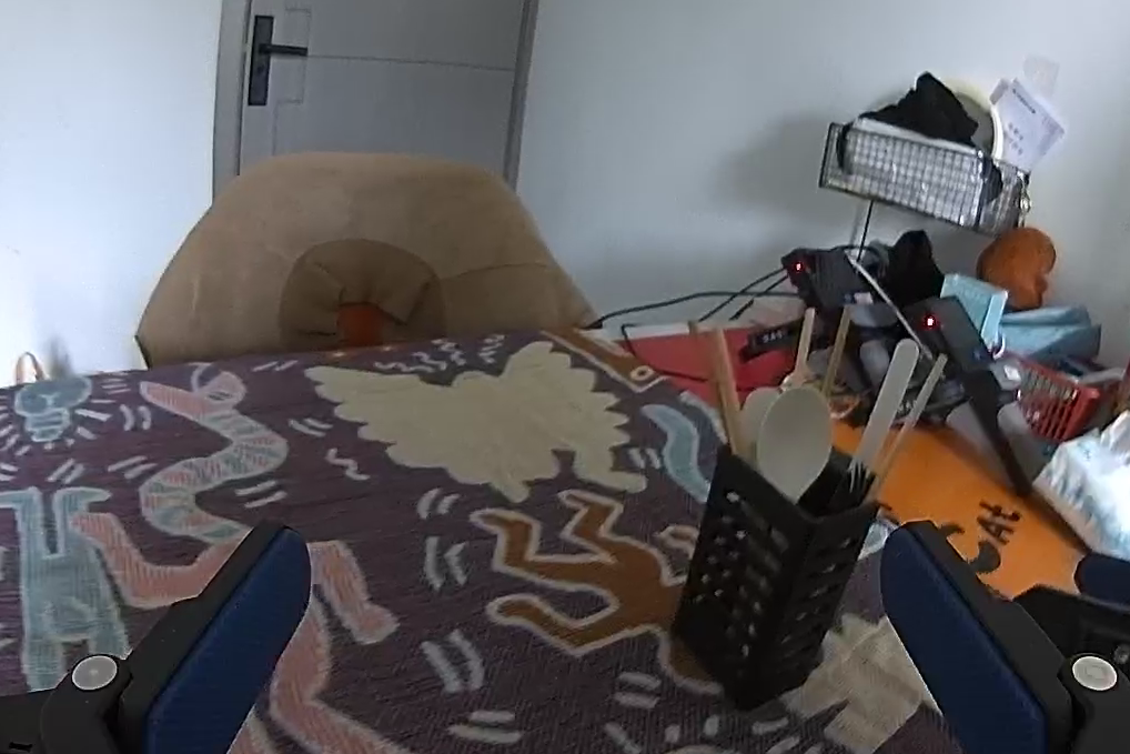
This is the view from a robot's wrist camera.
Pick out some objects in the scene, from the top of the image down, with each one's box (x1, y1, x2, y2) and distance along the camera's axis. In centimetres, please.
wire basket: [819, 122, 1029, 235]; 71.7 cm
brown chair: [137, 153, 593, 366]; 79.3 cm
wooden chopsticks: [688, 321, 751, 460]; 31.2 cm
red plastic basket: [1018, 360, 1103, 444]; 63.7 cm
white spoon: [756, 385, 833, 502]; 29.6 cm
black utensil holder: [672, 448, 877, 711]; 28.7 cm

